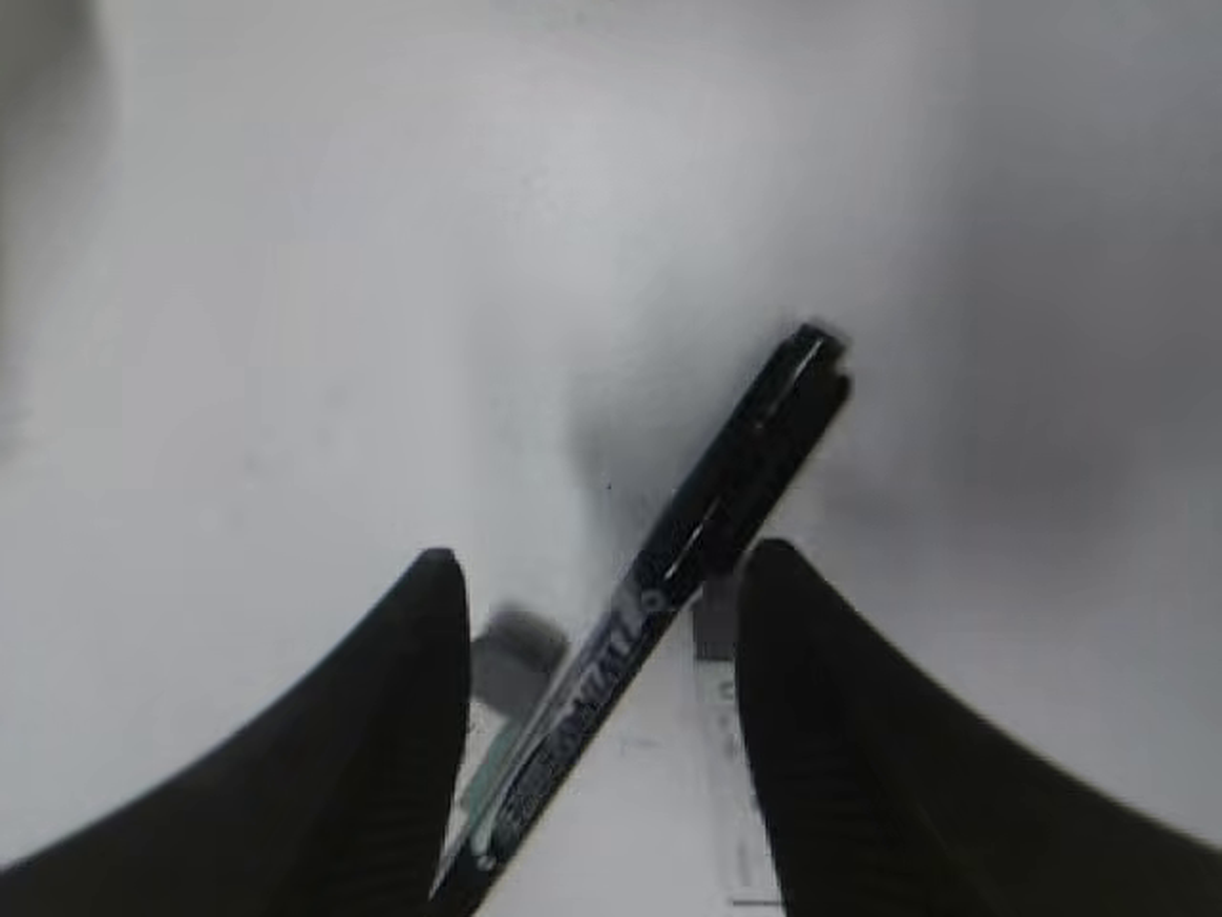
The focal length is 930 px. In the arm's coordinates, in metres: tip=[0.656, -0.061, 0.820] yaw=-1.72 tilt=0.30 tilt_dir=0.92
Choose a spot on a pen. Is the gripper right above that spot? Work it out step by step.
Pen: pixel (724, 505)
Going straight down, the gripper lands at: (658, 518)
Error right in the picture ≈ 0.011 m
Error up in the picture ≈ 0.004 m
Picture right, in the arm's axes = (cos(yaw), sin(yaw)) = (cos(-1.72), sin(-1.72)) = (-0.149, -0.989)
Picture up, in the arm's axes = (-sin(yaw), cos(yaw)) = (0.989, -0.149)
Move = error right × picture right + error up × picture up = 0.011 × (-0.149, -0.989) + 0.004 × (0.989, -0.149) = (0.002, -0.011) m
New position = tip + move = (0.656, -0.061) + (0.002, -0.011) = (0.658, -0.072) m
Length of the move = √(0.002² + (-0.011)²) = 0.011 m
Lined up (within 0.02 m)? 0.011 < 0.02, so yes
